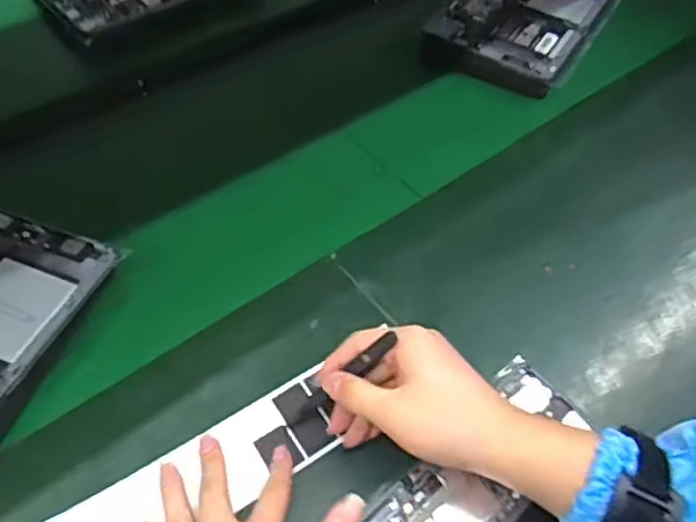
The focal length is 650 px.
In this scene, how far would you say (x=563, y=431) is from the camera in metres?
0.399

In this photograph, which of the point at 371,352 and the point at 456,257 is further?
the point at 456,257

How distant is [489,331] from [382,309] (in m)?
0.089

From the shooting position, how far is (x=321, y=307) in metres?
0.531

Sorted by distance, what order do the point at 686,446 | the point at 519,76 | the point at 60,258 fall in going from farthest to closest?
the point at 519,76, the point at 60,258, the point at 686,446

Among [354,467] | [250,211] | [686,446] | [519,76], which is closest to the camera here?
[686,446]

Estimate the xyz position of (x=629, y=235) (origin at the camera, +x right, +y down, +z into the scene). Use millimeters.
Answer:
(258, -26, 606)

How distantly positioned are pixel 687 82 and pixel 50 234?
2.532 ft

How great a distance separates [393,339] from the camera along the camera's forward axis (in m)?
0.415

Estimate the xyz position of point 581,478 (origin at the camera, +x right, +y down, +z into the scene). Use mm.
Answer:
(129, 118, 379)

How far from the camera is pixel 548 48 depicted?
0.751 m

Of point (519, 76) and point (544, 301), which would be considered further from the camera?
point (519, 76)

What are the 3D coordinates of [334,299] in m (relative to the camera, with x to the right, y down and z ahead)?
(-0.012, 0.029, 0.537)

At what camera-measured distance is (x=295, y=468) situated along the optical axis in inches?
17.99

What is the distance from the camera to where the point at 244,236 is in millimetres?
626

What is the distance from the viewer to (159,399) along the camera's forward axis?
0.479 m

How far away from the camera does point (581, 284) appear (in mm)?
571

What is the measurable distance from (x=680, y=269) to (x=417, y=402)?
12.92 inches

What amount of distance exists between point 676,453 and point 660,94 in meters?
0.566

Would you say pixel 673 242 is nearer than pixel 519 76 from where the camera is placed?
Yes

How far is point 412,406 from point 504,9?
590mm

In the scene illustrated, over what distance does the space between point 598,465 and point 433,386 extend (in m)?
0.098

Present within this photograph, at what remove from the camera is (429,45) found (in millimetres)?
750
